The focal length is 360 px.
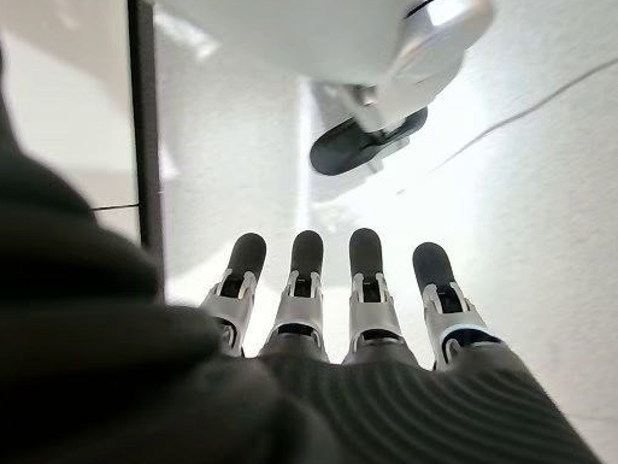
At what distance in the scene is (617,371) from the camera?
511 millimetres

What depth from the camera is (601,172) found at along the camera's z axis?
49.4cm

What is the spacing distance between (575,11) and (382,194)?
1.110ft

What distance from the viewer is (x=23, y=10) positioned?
1.170ft

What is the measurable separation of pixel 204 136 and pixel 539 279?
0.548m

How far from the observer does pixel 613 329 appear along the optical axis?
50.8 centimetres

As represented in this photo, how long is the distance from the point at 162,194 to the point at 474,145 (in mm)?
485

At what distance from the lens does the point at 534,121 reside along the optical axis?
500mm

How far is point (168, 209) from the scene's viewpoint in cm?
59.5

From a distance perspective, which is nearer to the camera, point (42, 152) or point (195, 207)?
point (42, 152)

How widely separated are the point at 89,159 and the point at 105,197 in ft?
0.159

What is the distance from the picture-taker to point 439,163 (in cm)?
52.4

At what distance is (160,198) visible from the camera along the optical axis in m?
0.573

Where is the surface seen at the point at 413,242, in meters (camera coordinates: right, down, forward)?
(0.158, 0.016, 0.541)

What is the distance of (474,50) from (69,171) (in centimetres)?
53.4

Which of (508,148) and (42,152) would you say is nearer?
(42,152)

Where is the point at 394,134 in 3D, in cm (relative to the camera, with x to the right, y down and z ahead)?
(11.9, -13.5, 50.6)

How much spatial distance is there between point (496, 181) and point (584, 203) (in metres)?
0.121

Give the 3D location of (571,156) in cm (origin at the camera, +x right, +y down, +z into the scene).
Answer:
(35.9, -10.4, 49.7)

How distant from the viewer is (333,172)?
0.540 meters
